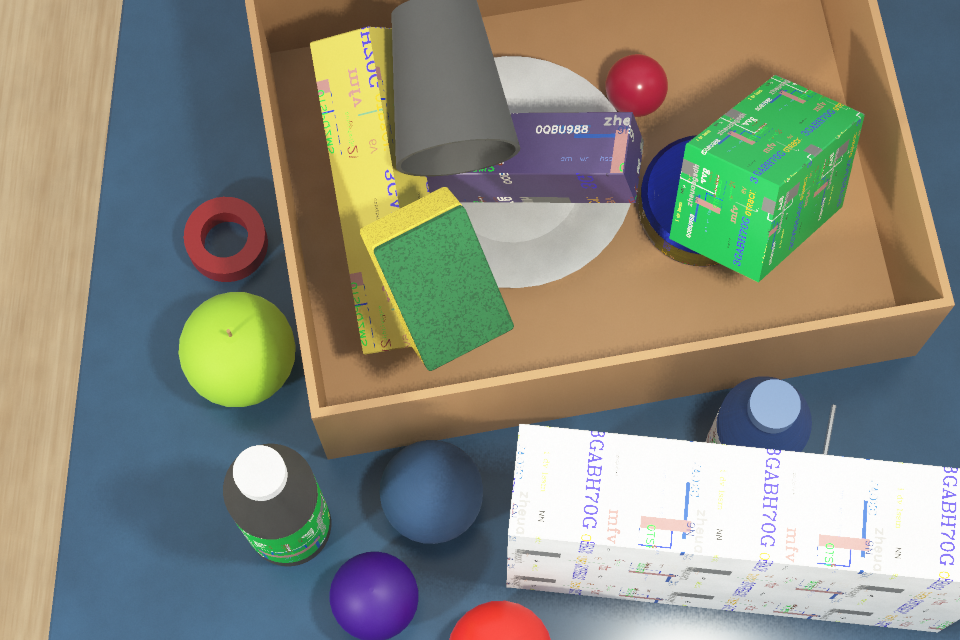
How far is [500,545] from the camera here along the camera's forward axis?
130.8 centimetres

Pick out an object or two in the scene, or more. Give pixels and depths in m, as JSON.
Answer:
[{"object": "ball", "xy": [374, 596], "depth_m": 1.243}, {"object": "cup", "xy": [447, 91], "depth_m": 1.224}]

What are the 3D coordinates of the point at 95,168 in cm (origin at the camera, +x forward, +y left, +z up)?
(216.4, 41.7, 16.4)

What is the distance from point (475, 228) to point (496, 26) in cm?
15.2

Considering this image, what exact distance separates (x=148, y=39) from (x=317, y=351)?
266 mm

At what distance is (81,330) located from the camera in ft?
6.935

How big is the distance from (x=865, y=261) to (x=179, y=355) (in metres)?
0.466

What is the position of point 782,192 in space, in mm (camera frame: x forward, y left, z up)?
(1204, -182, 77)

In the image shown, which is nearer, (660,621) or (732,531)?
(732,531)

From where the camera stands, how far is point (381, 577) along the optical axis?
1248mm

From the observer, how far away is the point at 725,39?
1.403m

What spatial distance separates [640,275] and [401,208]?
214 millimetres

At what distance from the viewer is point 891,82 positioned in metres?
1.267

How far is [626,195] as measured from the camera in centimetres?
128.7

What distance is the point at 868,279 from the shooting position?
1.353m

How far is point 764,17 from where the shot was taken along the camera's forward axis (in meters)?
1.407

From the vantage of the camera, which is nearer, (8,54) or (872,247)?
(872,247)

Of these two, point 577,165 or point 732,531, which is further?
point 577,165
